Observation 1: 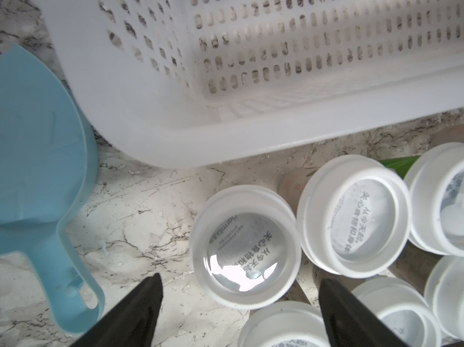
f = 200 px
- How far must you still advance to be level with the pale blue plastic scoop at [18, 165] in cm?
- 8.7 cm.
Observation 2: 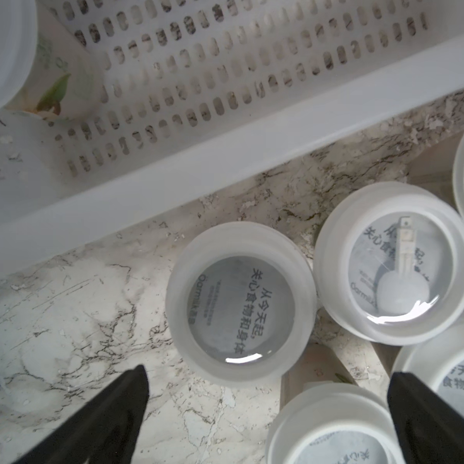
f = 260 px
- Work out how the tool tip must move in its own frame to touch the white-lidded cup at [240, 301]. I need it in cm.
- Left: 1.1 cm, up: 1.4 cm, forward: 2.7 cm.
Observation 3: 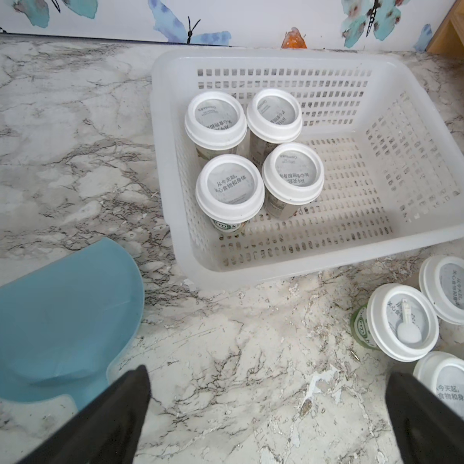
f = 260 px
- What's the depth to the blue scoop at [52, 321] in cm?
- 25.9 cm.
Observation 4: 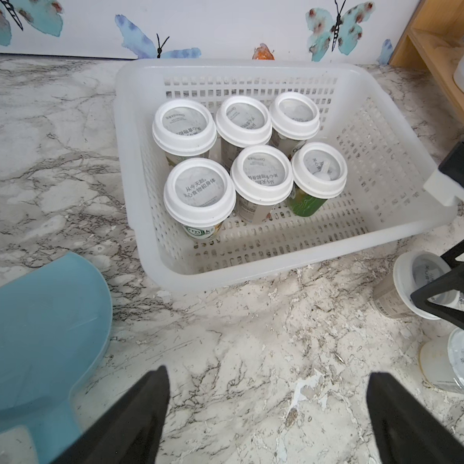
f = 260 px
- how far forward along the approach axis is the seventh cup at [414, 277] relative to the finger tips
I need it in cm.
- 16.7 cm.
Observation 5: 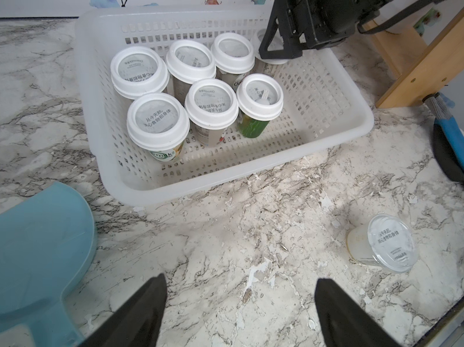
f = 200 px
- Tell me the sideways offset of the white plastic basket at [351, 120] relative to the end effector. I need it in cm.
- Right: 15.9 cm.
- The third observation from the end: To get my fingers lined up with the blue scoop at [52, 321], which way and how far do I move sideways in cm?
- Left: 21.4 cm.
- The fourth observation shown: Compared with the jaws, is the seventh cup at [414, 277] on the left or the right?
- Right.
